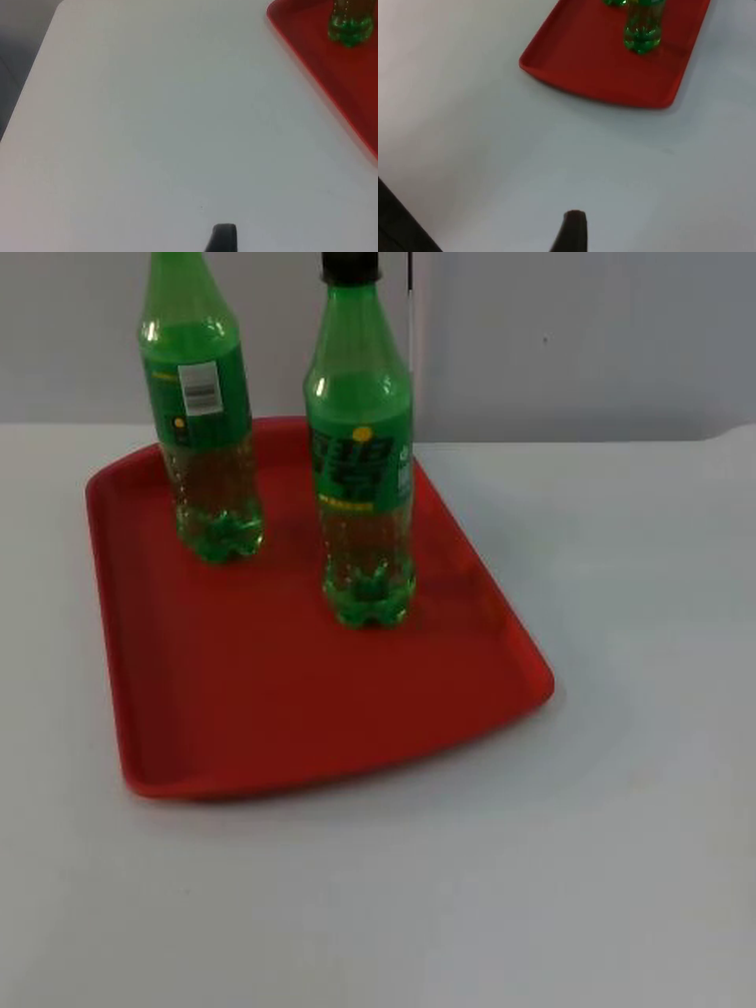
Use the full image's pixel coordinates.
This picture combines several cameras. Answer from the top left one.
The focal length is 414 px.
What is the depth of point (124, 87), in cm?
58.3
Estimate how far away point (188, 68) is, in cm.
59.8
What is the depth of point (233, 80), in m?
0.57
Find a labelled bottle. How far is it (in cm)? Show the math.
Pixel: (352, 9)
Edge pixels: (333, 3), (374, 8)
Size in the image = sqrt((374 - 333)^2 + (8 - 3)^2) = 41 px
Actual size ≈ 5.3 cm
Distance = focal length * actual size / size in the image = 414 * 5.3 / 41 = 53.5 cm
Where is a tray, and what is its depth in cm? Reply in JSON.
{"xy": [365, 97], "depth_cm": 53.2}
